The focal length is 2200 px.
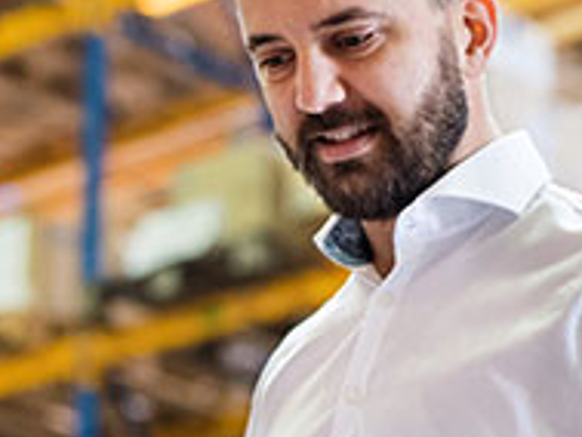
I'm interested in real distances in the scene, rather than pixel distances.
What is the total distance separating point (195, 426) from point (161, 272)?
83 cm

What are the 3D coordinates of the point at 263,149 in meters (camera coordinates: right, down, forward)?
(-0.09, -0.22, 6.89)

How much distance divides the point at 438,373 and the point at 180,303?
16.9 feet

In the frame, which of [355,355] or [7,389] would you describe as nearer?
[355,355]

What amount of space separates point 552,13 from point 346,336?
16.2 ft

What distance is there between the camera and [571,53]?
305 inches

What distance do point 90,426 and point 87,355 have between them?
0.25 meters

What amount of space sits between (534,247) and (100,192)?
5.62m

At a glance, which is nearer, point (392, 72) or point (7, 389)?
point (392, 72)

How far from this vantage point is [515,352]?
6.45ft

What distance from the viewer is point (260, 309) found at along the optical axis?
22.3 feet

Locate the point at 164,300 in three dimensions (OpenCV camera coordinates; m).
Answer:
(-0.41, 0.26, 7.10)

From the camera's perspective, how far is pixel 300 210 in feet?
22.0

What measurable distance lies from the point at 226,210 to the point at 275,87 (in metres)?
4.73

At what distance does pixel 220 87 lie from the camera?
8282 millimetres

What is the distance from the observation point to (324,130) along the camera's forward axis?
83.2 inches

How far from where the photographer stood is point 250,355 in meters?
7.42

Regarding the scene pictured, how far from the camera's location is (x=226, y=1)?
8.23 metres

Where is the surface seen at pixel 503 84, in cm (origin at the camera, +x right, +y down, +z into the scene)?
(58, -37, 613)

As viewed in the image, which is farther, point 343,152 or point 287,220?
point 287,220

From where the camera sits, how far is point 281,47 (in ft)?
7.03
